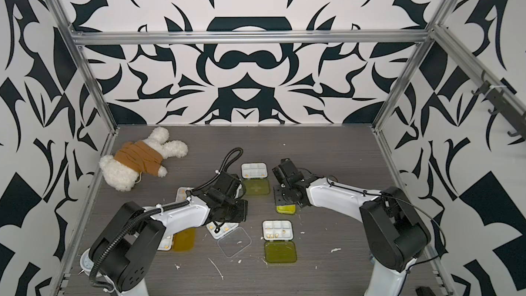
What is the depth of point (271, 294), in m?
0.812
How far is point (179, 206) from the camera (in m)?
0.587
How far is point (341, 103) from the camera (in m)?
1.197
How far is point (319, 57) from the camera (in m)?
1.037
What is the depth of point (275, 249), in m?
0.897
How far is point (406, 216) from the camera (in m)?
0.517
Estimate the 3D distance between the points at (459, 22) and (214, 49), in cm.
76.5
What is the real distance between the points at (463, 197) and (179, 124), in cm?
104.9
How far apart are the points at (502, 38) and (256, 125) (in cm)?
81.9
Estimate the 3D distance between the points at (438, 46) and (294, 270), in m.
0.825
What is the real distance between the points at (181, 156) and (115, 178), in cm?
25.9
